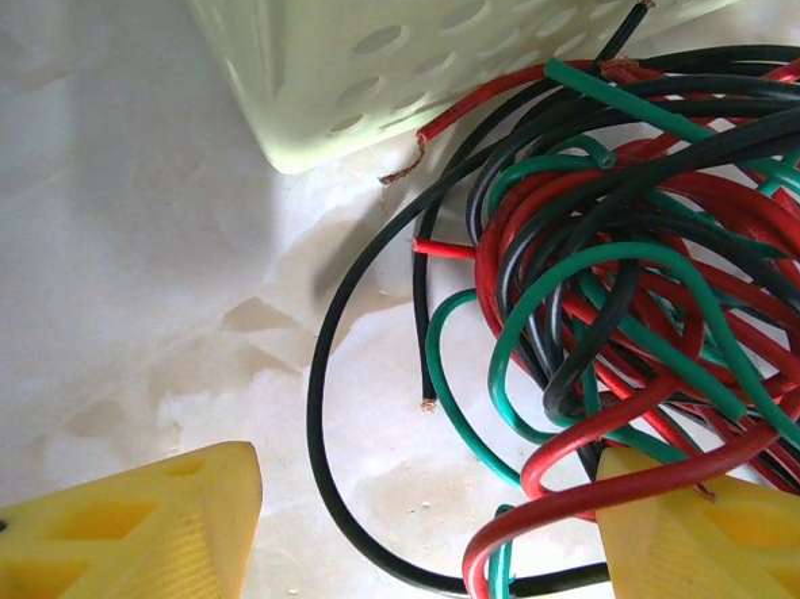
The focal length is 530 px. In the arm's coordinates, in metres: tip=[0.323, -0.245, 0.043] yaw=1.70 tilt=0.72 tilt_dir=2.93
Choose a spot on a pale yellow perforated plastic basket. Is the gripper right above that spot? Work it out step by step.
Pale yellow perforated plastic basket: at (344, 48)
Going straight down, the gripper lands at: (393, 455)
Offset right in the image: about -0.021 m
Offset up in the image: about 0.060 m
Image right, in the arm's axes = (cos(yaw), sin(yaw)) = (cos(1.70), sin(1.70)) = (-0.129, 0.992)
Image up, in the arm's axes = (-sin(yaw), cos(yaw)) = (-0.992, -0.129)
Move = offset right * image right + offset up * image up = -0.021 * (-0.129, 0.992) + 0.060 * (-0.992, -0.129) = (-0.057, -0.029) m
New position = tip + move = (0.323, -0.245) + (-0.057, -0.029) = (0.266, -0.274) m
Distance to move = sqrt((-0.057)^2 + (-0.029)^2) = 0.064 m
Lined up (within 0.02 m)? 0.064 >= 0.02, so no
